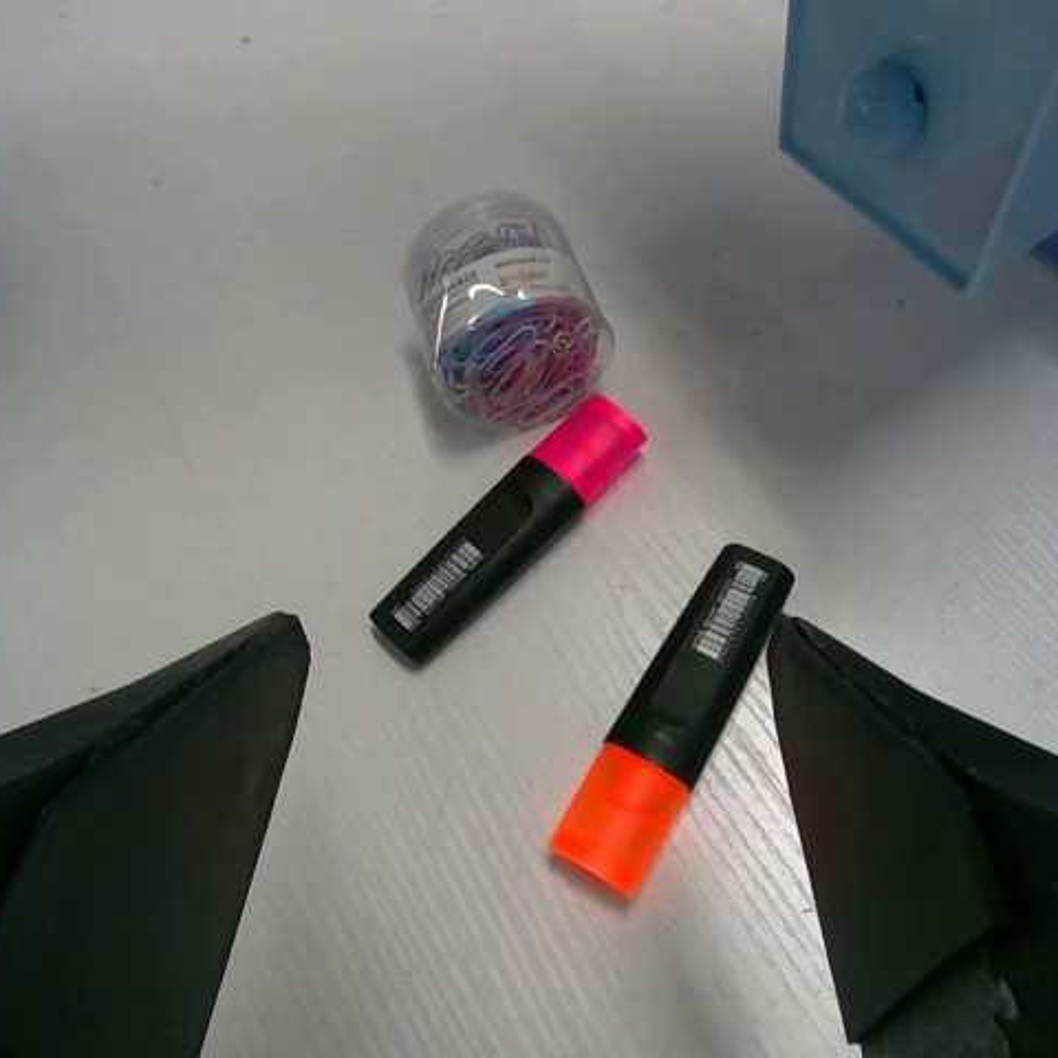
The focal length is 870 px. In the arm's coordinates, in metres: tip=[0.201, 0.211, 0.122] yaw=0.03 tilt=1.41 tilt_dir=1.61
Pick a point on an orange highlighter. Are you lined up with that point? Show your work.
Orange highlighter: pixel (638, 787)
Where the gripper would land if it went straight down: (585, 781)
Error right in the picture ≈ 0.015 m
Error up in the picture ≈ -0.002 m
Picture right, in the arm's axes = (cos(yaw), sin(yaw)) = (cos(0.03), sin(0.03)) = (1.000, 0.030)
Picture up, in the arm's axes = (-sin(yaw), cos(yaw)) = (-0.030, 1.000)
Move = error right * picture right + error up * picture up = 0.015 * (1.000, 0.030) + (-0.002) * (-0.030, 1.000) = (0.015, -0.002) m
New position = tip + move = (0.201, 0.211) + (0.015, -0.002) = (0.216, 0.209) m
Distance to move = sqrt(0.015^2 + (-0.002)^2) = 0.015 m
Lined up (within 0.02 m)? 0.015 < 0.02, so yes
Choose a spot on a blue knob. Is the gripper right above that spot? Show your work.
Blue knob: pixel (882, 104)
Where the gripper would land if it went straight down: (585, 781)
Error right in the picture ≈ 0.078 m
Error up in the picture ≈ 0.119 m
Picture right, in the arm's axes = (cos(yaw), sin(yaw)) = (cos(0.03), sin(0.03)) = (1.000, 0.030)
Picture up, in the arm's axes = (-sin(yaw), cos(yaw)) = (-0.030, 1.000)
Move = error right * picture right + error up * picture up = 0.078 * (1.000, 0.030) + 0.119 * (-0.030, 1.000) = (0.074, 0.121) m
New position = tip + move = (0.201, 0.211) + (0.074, 0.121) = (0.275, 0.332) m
Distance to move = sqrt(0.074^2 + 0.121^2) = 0.142 m
Lined up (within 0.02 m)? 0.142 >= 0.02, so no
